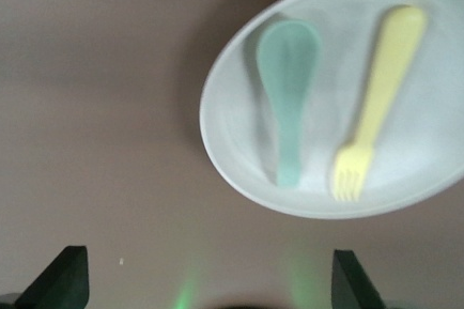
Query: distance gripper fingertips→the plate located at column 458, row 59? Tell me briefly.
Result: My estimate: 0.205 metres.
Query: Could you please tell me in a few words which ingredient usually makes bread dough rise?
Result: Yeast, usually
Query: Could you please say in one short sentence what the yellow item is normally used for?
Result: It is used for picking up and eating food.
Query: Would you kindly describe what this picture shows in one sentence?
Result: A white plate holding a turquoise spoon and a pale yellow fork sits on a plain surface, with dark gripper fingers at the bottom edge.
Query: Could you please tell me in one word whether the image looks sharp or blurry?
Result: Blurry
